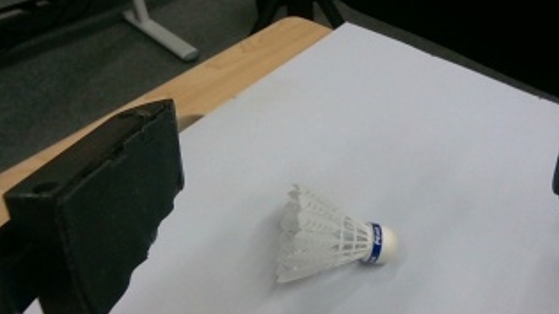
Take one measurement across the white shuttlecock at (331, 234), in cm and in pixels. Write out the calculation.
True span ≈ 8.3 cm
Endpoints: (279, 234), (394, 234)
Apparent span = 394 − 279 = 115 px
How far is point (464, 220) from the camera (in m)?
0.29
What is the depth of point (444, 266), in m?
0.27
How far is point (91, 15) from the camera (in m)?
1.76
